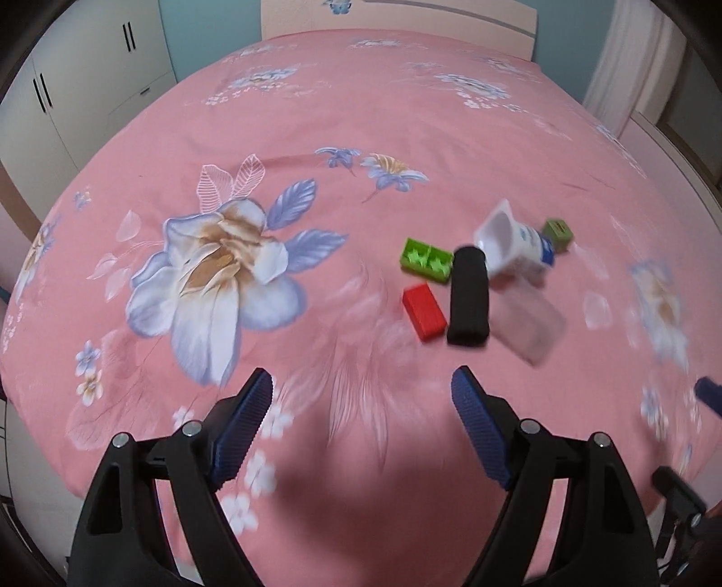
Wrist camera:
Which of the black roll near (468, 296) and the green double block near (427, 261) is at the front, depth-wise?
The black roll
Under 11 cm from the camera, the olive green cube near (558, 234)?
No
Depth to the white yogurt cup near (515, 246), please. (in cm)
20.4 cm
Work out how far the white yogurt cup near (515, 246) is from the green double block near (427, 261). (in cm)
7.8 cm
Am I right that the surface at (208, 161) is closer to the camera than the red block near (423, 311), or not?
No
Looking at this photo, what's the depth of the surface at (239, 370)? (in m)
0.187 m
